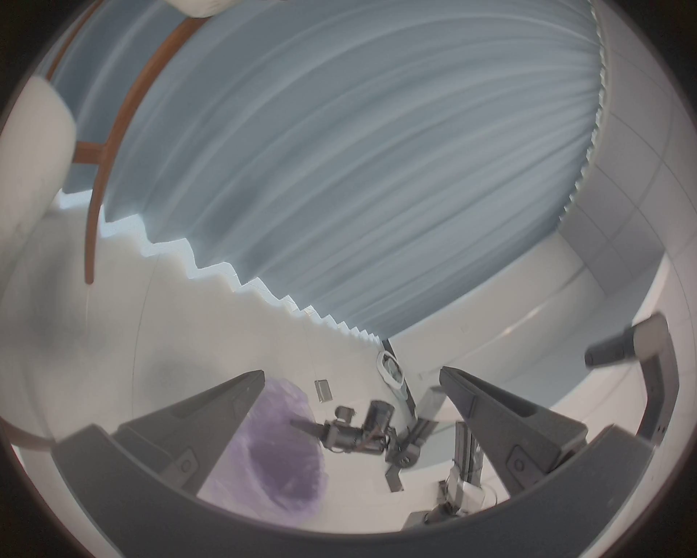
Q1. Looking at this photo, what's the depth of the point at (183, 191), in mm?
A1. ~379 mm

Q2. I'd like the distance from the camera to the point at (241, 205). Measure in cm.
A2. ~51.6 cm

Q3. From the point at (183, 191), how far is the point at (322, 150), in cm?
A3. ~39.9 cm

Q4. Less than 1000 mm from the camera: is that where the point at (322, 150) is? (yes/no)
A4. Yes

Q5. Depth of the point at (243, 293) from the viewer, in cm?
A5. ~79.3 cm

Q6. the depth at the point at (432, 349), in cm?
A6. ~204.2 cm

